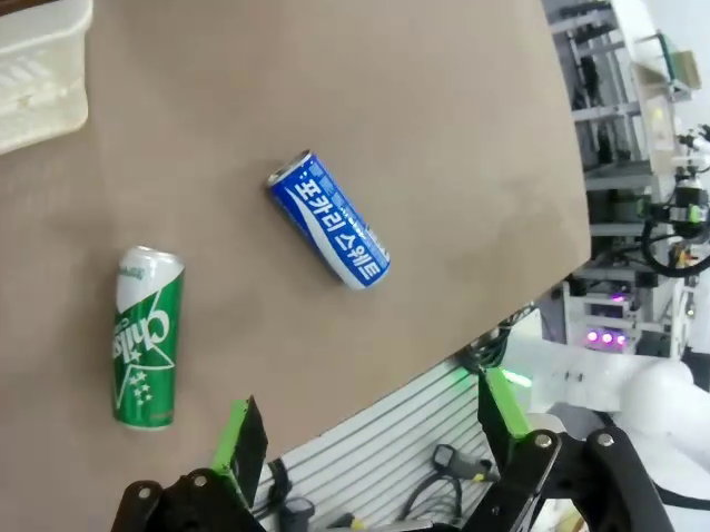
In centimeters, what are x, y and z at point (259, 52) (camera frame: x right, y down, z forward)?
(-9.3, -20.9, 35.1)

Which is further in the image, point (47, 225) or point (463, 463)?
point (463, 463)

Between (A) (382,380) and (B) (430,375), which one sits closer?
(A) (382,380)

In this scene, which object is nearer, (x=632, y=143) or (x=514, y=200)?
(x=514, y=200)

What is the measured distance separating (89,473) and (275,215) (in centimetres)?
29.8

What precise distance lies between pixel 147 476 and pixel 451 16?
685 mm

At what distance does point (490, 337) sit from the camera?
0.745 meters

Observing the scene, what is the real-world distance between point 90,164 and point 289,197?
0.568ft

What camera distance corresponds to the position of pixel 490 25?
56.3cm

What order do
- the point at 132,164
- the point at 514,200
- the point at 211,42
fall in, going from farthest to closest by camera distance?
1. the point at 514,200
2. the point at 211,42
3. the point at 132,164

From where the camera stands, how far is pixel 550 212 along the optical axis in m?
0.658

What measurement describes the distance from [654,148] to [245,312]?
7.613ft

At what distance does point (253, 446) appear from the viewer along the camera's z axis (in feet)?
0.399

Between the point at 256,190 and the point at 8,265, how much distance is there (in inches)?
9.11

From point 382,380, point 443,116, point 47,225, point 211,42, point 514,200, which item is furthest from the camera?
point 514,200

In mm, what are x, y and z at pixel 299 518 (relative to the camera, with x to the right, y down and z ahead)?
(-80, 361, 497)

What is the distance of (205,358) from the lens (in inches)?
13.19

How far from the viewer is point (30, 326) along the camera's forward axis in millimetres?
245

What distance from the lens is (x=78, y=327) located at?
0.271m

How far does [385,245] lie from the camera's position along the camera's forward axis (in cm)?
44.5

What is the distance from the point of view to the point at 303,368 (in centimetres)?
39.2

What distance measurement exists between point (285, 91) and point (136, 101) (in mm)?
146

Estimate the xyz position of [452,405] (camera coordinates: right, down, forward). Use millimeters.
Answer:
(188, 269, 730)
